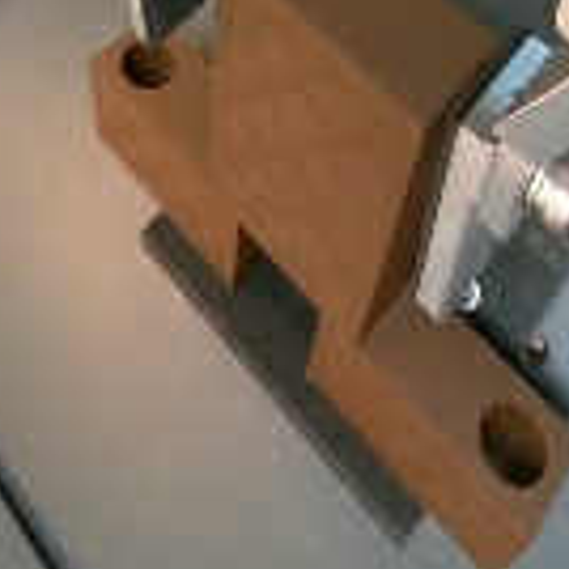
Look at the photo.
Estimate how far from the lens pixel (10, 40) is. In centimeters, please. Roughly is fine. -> 31
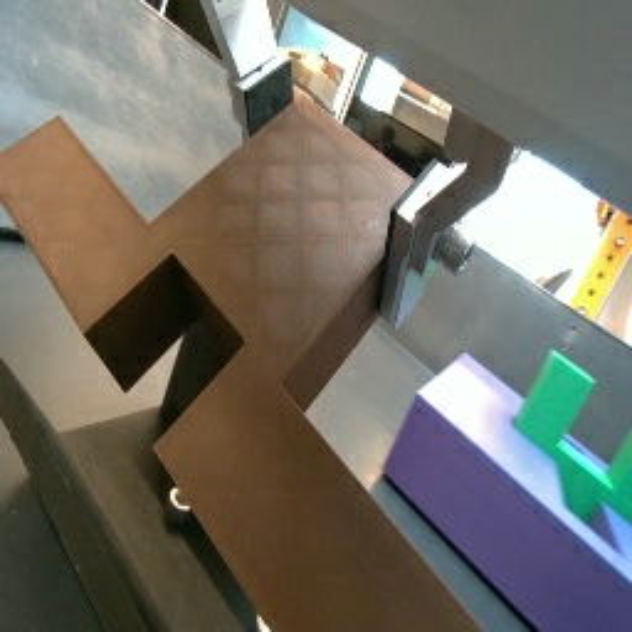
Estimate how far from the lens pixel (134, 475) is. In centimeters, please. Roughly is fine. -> 16
